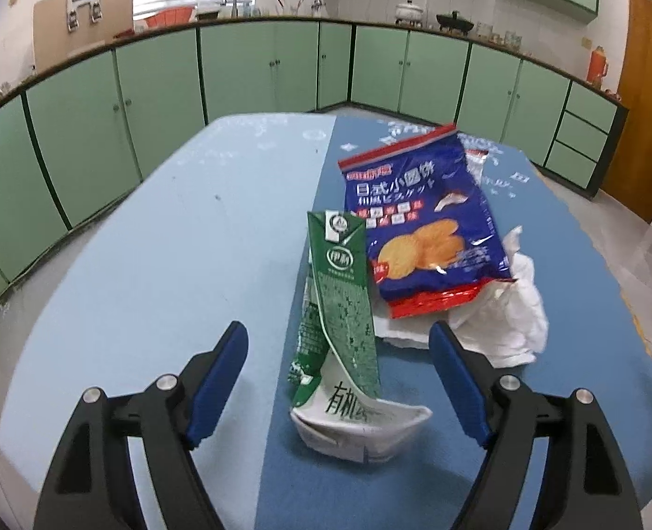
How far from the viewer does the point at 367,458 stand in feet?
0.33

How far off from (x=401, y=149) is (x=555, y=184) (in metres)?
2.02

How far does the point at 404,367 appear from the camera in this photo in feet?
0.47

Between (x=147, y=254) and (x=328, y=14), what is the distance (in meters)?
3.02

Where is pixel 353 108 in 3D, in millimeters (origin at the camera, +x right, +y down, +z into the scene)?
(223, -1326, 2173)

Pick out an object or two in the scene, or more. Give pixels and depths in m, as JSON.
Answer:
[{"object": "flattened green carton", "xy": [342, 316], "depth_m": 0.124}, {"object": "tabletop", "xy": [160, 274], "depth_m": 0.187}, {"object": "crumpled white tissue", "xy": [510, 321], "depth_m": 0.128}, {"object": "blue biscuit bag", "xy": [426, 227], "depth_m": 0.159}]

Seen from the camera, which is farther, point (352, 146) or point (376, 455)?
point (352, 146)

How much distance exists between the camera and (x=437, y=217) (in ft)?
0.52

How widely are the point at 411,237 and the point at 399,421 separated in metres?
0.10

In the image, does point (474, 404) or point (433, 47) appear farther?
point (433, 47)

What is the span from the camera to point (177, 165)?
0.30 metres

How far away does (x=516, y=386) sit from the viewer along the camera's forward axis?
0.07m

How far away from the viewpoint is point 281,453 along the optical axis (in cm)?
11.1

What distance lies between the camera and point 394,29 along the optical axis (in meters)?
1.55

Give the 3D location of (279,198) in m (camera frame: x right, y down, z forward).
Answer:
(-0.042, -0.059, 0.252)

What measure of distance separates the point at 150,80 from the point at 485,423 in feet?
4.84

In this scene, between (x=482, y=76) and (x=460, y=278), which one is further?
(x=482, y=76)

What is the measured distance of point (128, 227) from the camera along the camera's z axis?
0.22 m
